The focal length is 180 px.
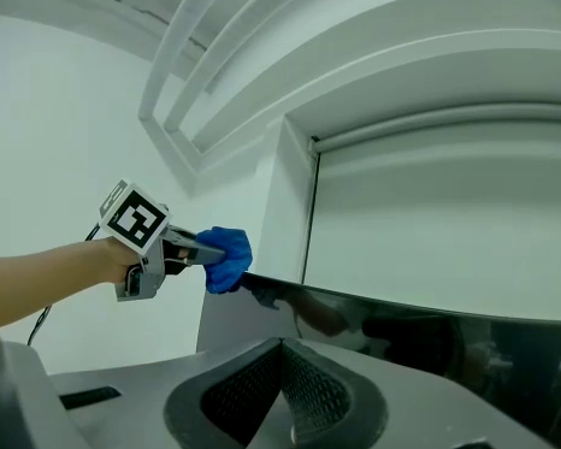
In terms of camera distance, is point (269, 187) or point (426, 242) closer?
point (426, 242)

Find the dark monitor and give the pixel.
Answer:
[438,356]

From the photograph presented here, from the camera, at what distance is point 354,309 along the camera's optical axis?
0.141 meters

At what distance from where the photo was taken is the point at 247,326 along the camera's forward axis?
22.4 centimetres

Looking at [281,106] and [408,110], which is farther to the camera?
[281,106]

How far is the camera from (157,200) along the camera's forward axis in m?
1.024

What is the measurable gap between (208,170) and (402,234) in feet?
3.567

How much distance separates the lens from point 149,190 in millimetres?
995

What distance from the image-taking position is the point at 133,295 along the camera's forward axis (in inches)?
8.47

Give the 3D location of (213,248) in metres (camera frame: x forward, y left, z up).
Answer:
(0.290, 0.111, -0.038)

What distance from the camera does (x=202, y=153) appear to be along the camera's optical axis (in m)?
1.279

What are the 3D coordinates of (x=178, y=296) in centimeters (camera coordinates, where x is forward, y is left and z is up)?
(96.2, 62.2, -42.3)

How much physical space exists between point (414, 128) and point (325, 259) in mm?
540

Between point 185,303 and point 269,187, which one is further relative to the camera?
point 185,303

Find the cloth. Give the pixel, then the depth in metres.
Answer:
(223, 259), 0.303 metres

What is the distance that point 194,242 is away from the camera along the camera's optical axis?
270 mm

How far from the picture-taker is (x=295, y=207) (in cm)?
67.1

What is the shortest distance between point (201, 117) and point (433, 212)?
145.8cm

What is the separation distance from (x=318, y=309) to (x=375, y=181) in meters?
0.535
